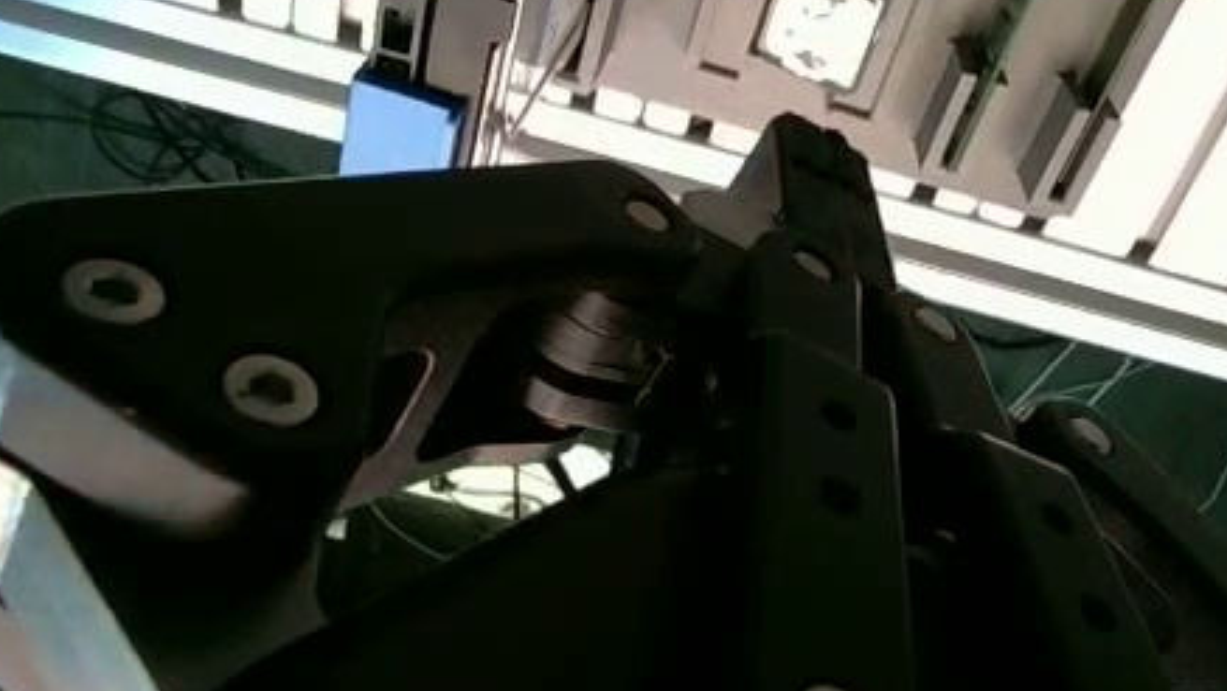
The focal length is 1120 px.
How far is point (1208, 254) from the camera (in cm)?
38.5
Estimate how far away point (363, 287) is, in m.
0.087
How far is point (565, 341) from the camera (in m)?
0.111
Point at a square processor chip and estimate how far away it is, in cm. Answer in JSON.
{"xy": [824, 12], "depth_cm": 33.2}
